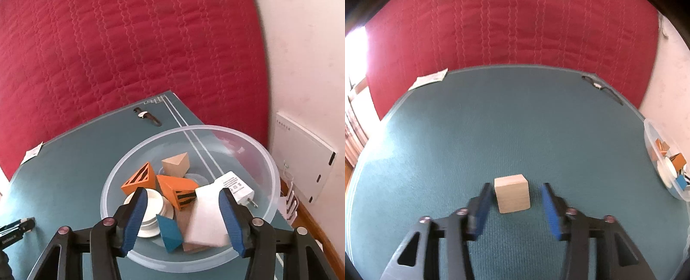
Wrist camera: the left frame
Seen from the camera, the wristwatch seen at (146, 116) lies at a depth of 42.2 centimetres.
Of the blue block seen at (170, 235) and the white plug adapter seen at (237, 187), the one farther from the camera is the white plug adapter.
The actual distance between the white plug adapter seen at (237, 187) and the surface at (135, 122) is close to 34.4 centimetres.
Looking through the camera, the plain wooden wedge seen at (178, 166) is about 21.1 centimetres away.
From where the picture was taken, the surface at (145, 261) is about 10.9 centimetres away.
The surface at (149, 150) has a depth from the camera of 27.0 centimetres.
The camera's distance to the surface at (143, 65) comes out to 56.4 centimetres.
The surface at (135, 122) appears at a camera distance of 44.2 centimetres.
